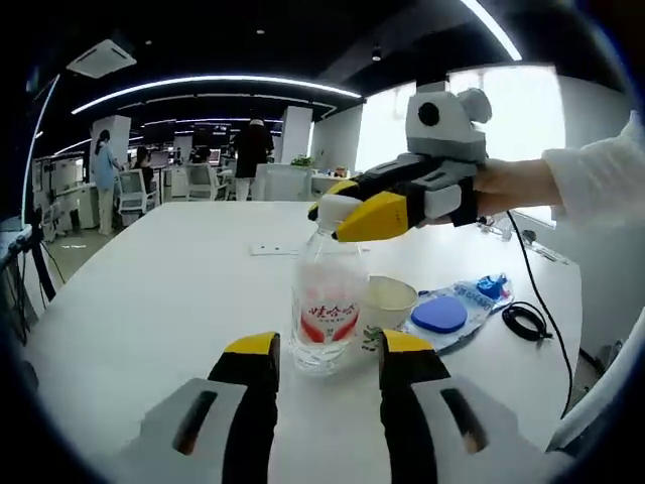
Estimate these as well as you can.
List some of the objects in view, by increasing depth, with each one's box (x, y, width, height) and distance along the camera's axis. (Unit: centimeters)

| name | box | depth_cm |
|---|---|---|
| white paper cup | [355, 276, 62, 76] | 21.5 |
| blue round lid | [411, 296, 57, 38] | 27.5 |
| blue white plastic packet | [401, 273, 113, 81] | 30.0 |
| white power strip | [250, 244, 120, 12] | 46.1 |
| white office chair | [253, 164, 58, 37] | 160.0 |
| white office chair | [184, 163, 44, 38] | 232.4 |
| white office chair | [218, 160, 19, 40] | 279.1 |
| green potted plant | [290, 155, 23, 12] | 365.5 |

